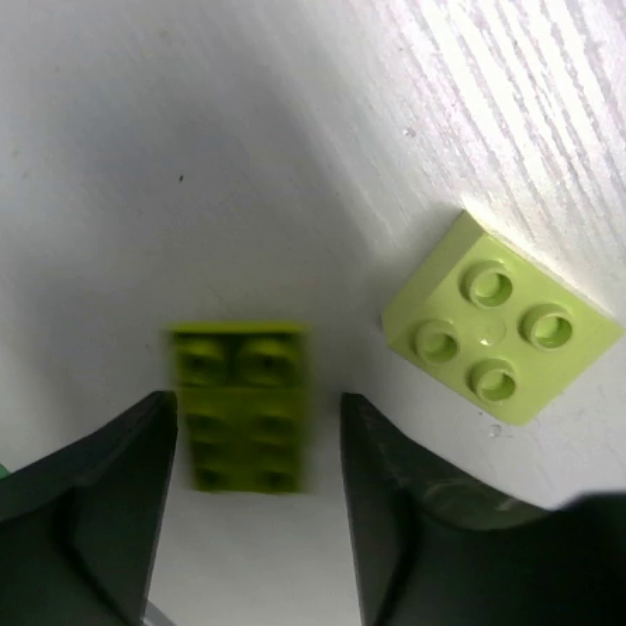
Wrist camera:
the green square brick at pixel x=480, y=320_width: 4 cm
